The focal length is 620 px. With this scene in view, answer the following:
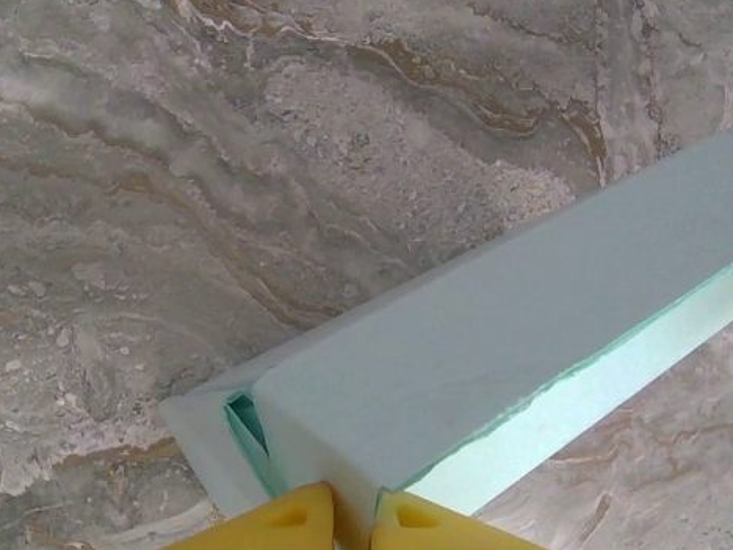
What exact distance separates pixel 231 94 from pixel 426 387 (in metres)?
0.163

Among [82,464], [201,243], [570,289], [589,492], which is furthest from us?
[589,492]

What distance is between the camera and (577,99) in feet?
0.972

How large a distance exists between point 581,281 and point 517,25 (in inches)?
8.41

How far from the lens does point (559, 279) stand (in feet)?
0.365

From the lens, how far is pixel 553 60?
0.965 ft

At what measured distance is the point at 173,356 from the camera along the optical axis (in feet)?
0.645

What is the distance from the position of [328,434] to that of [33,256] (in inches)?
5.46

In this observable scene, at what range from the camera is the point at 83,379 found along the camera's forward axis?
184 millimetres

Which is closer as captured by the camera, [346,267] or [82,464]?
[82,464]

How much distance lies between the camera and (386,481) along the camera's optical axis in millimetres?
81

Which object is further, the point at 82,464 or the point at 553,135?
the point at 553,135

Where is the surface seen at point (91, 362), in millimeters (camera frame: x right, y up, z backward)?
(-85, -27, -185)

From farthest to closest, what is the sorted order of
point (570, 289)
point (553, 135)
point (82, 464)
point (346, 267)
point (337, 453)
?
point (553, 135) > point (346, 267) > point (82, 464) > point (570, 289) > point (337, 453)

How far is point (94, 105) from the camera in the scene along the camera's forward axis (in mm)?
199

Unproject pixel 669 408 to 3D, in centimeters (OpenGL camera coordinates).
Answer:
(14.1, -6.2, -28.9)

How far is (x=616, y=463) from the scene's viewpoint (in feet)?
0.885

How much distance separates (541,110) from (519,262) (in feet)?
0.623

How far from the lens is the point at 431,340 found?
3.96 inches

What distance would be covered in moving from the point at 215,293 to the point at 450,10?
0.536ft

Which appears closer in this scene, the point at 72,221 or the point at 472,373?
the point at 472,373

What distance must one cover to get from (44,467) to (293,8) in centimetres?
18.4

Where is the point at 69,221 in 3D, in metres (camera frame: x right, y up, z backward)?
(-0.094, 0.017, -0.190)
